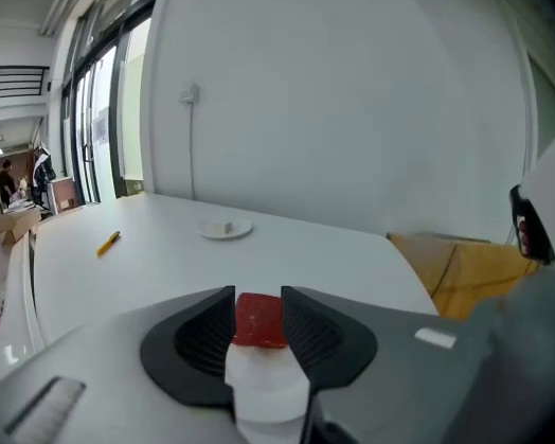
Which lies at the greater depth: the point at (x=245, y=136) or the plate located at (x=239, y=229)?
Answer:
The point at (x=245, y=136).
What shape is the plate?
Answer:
Round
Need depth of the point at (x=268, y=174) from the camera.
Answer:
Roughly 62.4 cm.
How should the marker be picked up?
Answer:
Grip it gently across the middle of its narrow body.
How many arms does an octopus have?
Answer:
Eight
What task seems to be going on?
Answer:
Tabletop object manipulation with a gripper
